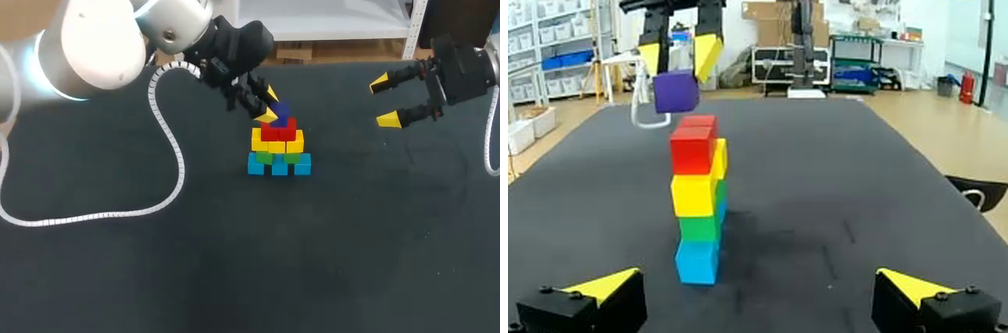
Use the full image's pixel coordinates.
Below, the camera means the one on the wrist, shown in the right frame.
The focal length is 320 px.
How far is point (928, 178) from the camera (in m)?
0.42
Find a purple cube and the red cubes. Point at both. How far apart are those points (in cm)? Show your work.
Purple cube: pixel (674, 89), depth ≈ 23.2 cm
Red cubes: pixel (694, 145), depth ≈ 23.6 cm
Difference in the image plane ≈ 4.6 cm
Depth difference = 23.6 - 23.2 = 0.4 cm
Total distance = √(difference in the image plane² + depth difference²) = √(4.6² + 0.4²) = 4.6 cm
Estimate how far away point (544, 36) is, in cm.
360.2
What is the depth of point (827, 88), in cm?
398.6
